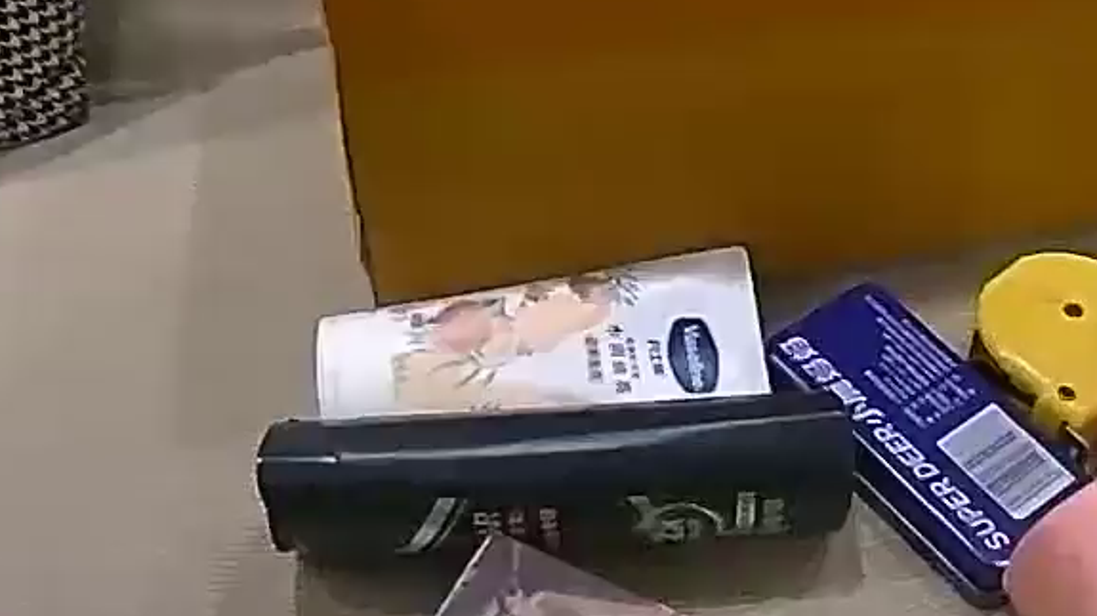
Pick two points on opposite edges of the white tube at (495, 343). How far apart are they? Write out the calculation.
Actual span: about 11.5 cm
Endpoints: (314, 359), (761, 320)
Apparent span = sqrt((761 - 314)^2 + (359 - 320)^2) = 449 px
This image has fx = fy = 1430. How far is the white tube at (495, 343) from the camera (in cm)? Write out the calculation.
Distance from the camera = focal length * actual span / apparent span = 1430 * 11.5 / 449 = 36.6 cm
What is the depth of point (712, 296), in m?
0.373
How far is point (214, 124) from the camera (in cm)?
46.9
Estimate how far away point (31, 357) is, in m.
0.393
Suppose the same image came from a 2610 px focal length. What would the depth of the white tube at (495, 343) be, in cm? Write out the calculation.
Distance from the camera = focal length * actual span / apparent span = 2610 * 11.5 / 449 = 66.8 cm
